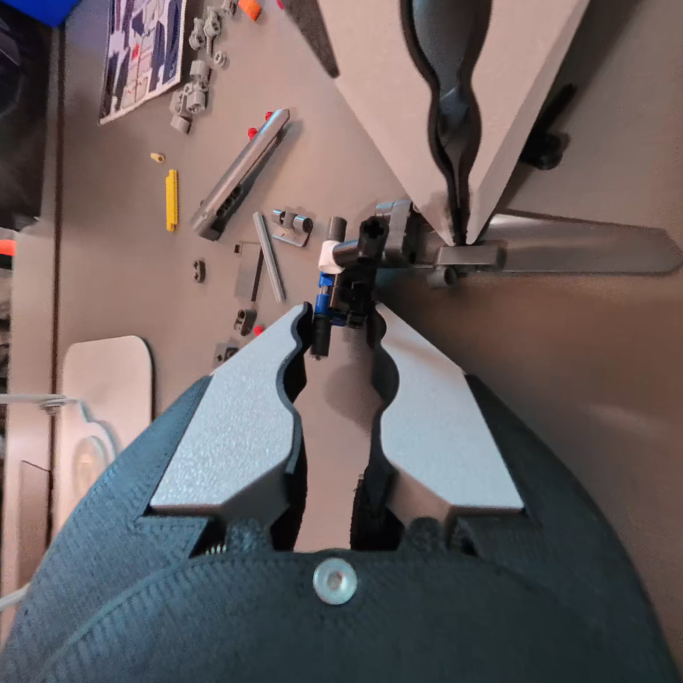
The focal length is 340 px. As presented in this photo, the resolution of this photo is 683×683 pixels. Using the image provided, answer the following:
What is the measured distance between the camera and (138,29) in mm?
284

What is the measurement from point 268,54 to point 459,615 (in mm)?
260

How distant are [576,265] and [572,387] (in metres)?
0.040

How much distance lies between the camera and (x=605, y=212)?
0.109 m

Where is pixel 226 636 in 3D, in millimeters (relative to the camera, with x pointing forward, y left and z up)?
(44, 15, -38)

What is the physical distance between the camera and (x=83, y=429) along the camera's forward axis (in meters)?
0.307

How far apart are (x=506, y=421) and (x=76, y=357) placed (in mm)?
383

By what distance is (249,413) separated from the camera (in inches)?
3.22

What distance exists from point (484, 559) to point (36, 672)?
0.063m

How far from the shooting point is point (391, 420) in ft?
0.263

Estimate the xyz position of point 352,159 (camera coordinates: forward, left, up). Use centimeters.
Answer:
(16.4, -0.5, 8.7)

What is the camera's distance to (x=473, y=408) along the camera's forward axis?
0.274ft

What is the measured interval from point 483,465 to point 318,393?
0.355ft

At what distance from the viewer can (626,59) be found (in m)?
0.108

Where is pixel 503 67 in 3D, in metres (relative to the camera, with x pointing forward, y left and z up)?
(0.085, -0.040, 0.067)

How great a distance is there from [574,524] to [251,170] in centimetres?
21.5

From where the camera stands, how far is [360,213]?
0.525 ft

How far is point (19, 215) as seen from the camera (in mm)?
407
